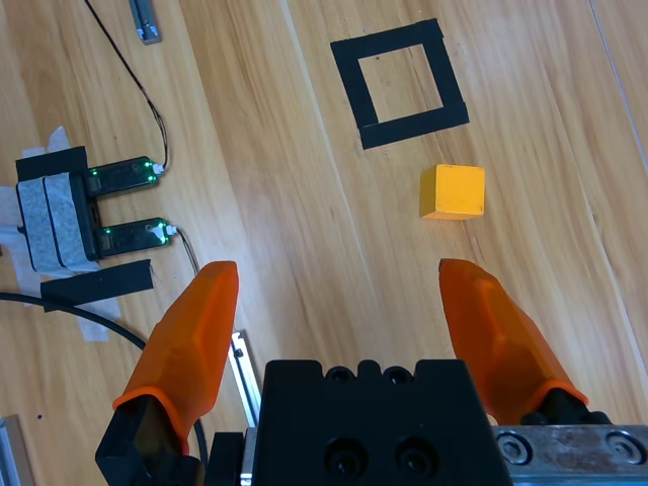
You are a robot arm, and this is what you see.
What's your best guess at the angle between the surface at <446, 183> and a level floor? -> 1 deg.
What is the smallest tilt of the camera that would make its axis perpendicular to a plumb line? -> 83 deg.
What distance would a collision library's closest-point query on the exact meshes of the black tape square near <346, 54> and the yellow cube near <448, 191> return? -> 3.9 centimeters.
